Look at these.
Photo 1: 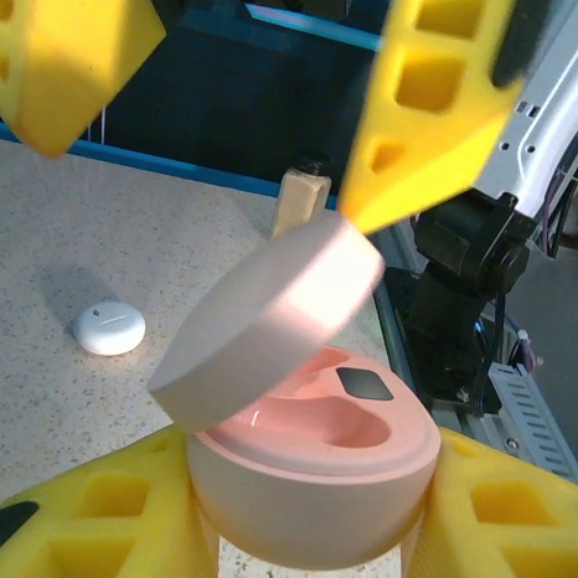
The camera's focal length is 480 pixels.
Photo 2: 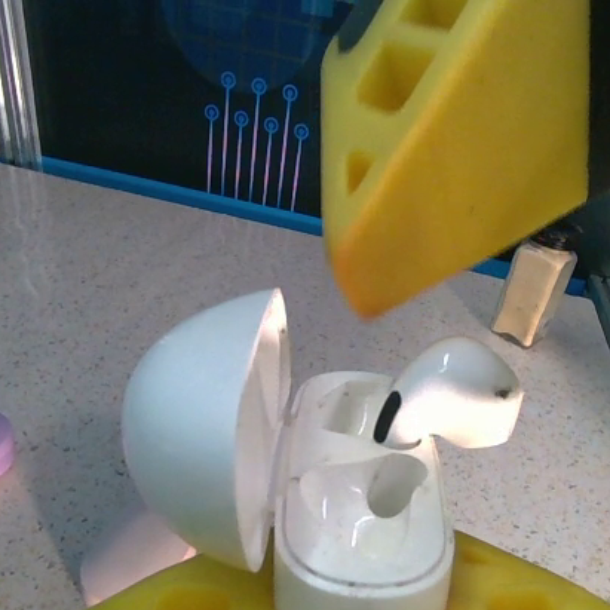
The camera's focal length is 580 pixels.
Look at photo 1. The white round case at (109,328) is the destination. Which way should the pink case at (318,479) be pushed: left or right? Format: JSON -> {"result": "left"}
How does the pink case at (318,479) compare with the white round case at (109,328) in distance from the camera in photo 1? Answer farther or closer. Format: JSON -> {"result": "closer"}
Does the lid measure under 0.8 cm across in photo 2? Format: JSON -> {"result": false}
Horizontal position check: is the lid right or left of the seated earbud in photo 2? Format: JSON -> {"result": "left"}
